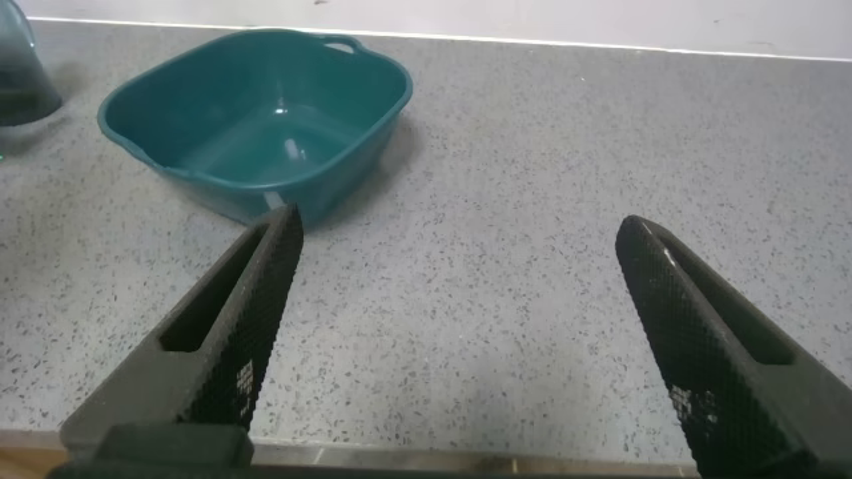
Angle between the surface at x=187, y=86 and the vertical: 18 deg
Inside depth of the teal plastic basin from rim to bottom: 83 mm
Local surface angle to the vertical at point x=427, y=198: 90 deg
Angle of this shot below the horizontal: 47 deg
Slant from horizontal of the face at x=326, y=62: 78 deg
